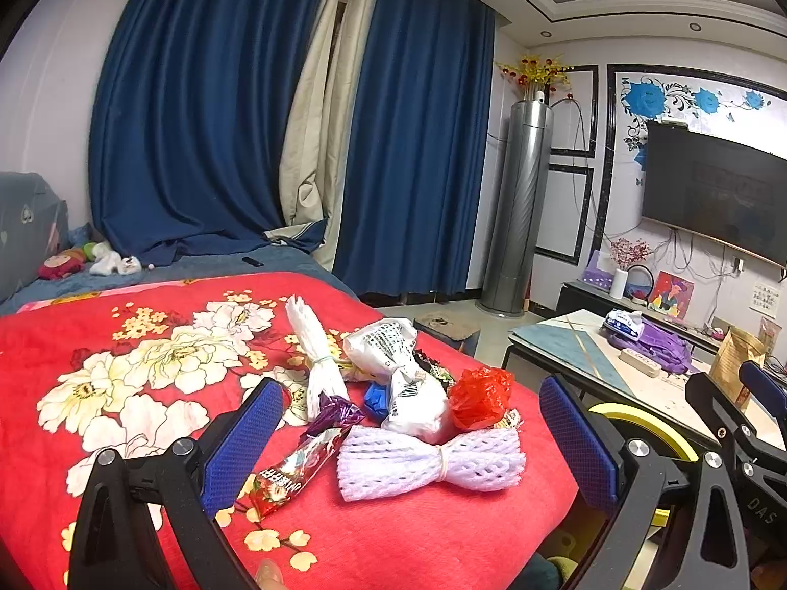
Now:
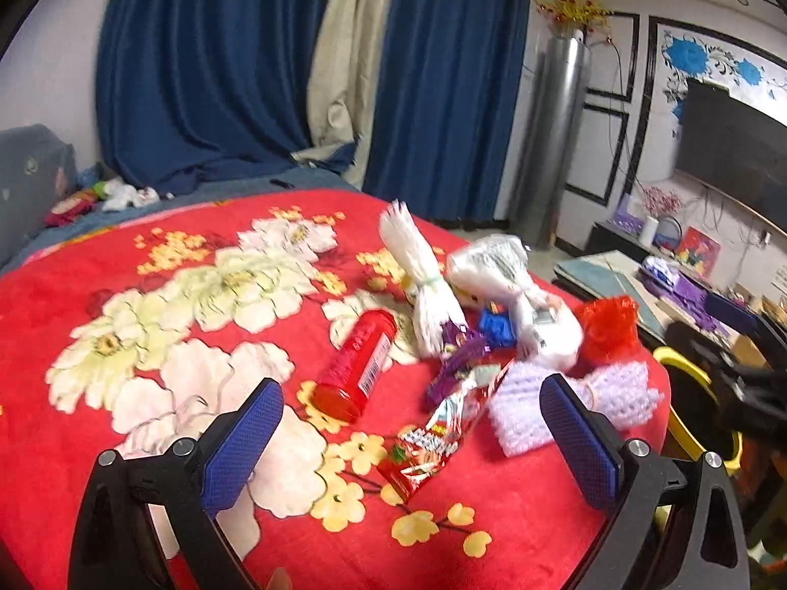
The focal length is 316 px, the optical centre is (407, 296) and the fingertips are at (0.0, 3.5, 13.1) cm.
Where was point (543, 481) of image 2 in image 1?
[382, 527]
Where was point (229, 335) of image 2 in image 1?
[169, 393]
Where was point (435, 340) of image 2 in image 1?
[315, 408]
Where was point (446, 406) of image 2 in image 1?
[297, 455]
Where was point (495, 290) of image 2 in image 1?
[377, 366]
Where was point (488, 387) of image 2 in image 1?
[327, 444]
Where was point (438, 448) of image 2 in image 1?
[286, 485]
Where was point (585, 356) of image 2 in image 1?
[453, 423]
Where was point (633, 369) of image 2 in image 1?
[497, 435]
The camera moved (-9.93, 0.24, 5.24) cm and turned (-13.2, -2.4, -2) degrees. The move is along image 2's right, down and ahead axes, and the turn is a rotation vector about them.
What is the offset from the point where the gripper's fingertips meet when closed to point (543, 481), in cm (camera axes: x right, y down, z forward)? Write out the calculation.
Match in image 1: (382, 527)
Lens distortion: too large to triangulate
Depth: about 16.1 cm
Right of the camera: about 8.6 cm
Down from the camera: about 11.7 cm
From the fingertips = (right, down, depth) - fingertips = (8.6, 11.7, 16.1) - (0.0, 3.5, 13.1) = (8.6, 8.2, 3.0) cm
Between the fingers? no
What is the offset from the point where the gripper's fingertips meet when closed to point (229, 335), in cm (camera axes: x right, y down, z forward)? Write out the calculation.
Match in image 1: (169, 393)
Lens distortion: too large to triangulate
Depth: about 22.8 cm
Right of the camera: about -14.6 cm
Down from the camera: about 3.1 cm
From the fingertips = (right, down, depth) - fingertips = (-14.6, 3.1, 22.8) - (0.0, 3.5, 13.1) = (-14.6, -0.4, 9.7) cm
Between the fingers? no
